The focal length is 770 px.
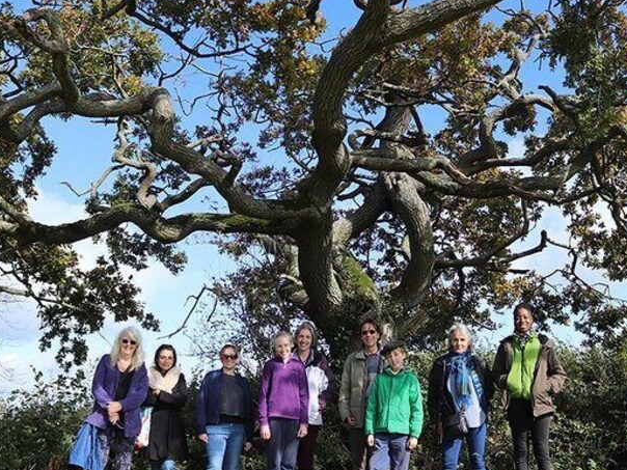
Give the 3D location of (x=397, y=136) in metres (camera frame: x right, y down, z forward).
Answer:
(1.46, -1.72, 13.44)

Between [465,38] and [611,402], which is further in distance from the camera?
[465,38]

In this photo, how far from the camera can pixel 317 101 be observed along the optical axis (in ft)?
28.2

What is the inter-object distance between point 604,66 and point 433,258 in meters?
5.33

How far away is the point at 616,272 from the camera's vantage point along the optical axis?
15.6 m

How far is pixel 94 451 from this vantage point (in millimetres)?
7473

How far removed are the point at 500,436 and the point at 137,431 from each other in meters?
4.65

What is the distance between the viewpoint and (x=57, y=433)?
10.5m

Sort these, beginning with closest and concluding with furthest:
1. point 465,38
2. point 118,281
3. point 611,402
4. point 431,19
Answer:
point 431,19 < point 611,402 < point 465,38 < point 118,281

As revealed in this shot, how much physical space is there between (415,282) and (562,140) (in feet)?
11.2

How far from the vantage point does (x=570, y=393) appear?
392 inches

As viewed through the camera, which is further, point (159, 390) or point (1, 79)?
point (1, 79)

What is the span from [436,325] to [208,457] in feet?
29.7

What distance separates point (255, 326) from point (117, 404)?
4772 millimetres

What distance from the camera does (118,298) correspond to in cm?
1462

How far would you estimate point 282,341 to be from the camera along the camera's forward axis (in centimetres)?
820

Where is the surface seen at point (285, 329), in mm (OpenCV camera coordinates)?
(-434, 1493, 12190)

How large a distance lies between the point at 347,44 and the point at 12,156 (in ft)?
25.2

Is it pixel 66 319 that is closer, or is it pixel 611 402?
pixel 611 402

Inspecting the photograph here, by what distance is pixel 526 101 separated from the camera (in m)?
12.3

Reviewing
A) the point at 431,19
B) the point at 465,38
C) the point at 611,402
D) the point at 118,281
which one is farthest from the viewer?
the point at 118,281

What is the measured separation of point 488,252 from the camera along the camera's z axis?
14668mm

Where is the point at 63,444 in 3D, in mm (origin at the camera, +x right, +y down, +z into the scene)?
(-3351, 2815, 10373)
